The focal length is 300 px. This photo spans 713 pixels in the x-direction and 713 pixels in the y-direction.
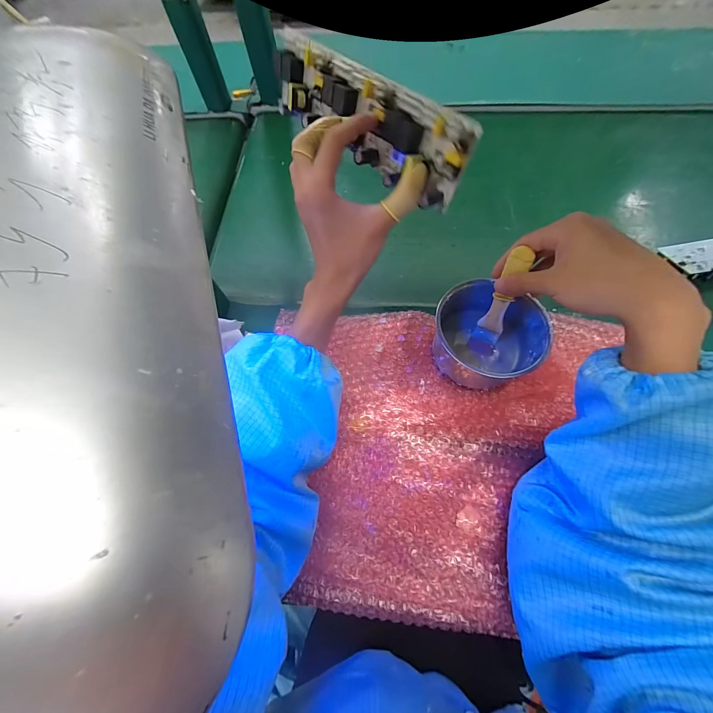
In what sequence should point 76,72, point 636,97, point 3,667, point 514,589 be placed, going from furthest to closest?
point 636,97 > point 514,589 > point 76,72 > point 3,667

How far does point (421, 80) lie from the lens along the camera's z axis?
79.3 cm

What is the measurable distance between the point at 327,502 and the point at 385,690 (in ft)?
0.544

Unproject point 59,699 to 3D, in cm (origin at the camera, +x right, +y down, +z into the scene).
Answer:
(-7.4, 8.5, 7.5)

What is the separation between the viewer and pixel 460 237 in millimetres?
486

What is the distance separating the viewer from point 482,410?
353mm

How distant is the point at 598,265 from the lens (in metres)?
0.218

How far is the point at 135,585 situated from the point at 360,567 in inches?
10.37

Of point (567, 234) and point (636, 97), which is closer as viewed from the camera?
point (567, 234)

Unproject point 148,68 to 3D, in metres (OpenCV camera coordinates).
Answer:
(-0.112, -0.154, 0.161)

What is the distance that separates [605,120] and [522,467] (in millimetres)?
785

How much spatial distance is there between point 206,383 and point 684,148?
3.069 ft

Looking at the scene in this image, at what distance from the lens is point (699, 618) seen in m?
0.197

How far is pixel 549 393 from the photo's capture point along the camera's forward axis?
1.187 feet

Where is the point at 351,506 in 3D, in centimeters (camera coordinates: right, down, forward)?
(-0.5, 16.1, 32.2)

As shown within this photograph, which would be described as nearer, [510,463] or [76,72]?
[76,72]

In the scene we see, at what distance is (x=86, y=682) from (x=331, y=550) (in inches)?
10.35

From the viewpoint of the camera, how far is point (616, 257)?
0.689 feet

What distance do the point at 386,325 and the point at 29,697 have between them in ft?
1.167

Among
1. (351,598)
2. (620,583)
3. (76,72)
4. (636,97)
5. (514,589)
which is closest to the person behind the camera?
(76,72)

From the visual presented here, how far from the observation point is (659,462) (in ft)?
0.688

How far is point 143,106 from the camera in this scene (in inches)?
5.74

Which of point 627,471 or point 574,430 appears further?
point 574,430
